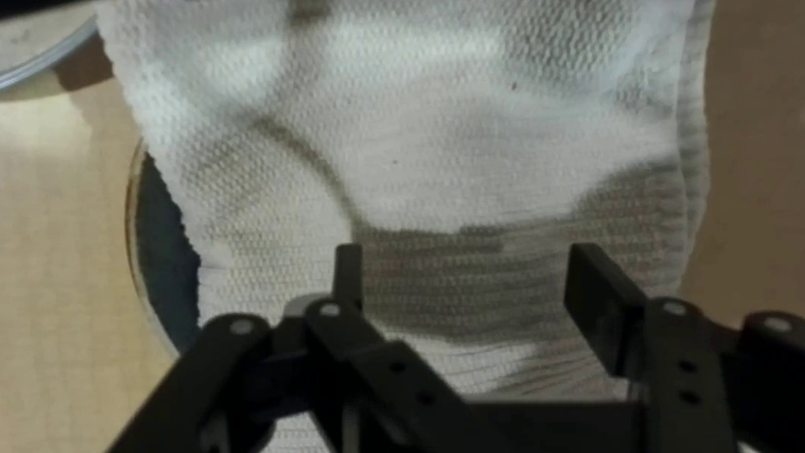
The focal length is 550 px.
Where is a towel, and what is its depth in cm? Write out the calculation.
Location: (432, 138)
Edge pixels: (161, 173), (707, 173)
Apparent size = 707 - 161 = 546 px
True size ≈ 17.5 cm
Distance = focal length × true size / apparent size = 550 × 17.5 / 546 = 17.6 cm
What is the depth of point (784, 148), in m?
0.253
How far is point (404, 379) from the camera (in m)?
0.092
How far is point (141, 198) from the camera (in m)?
0.170
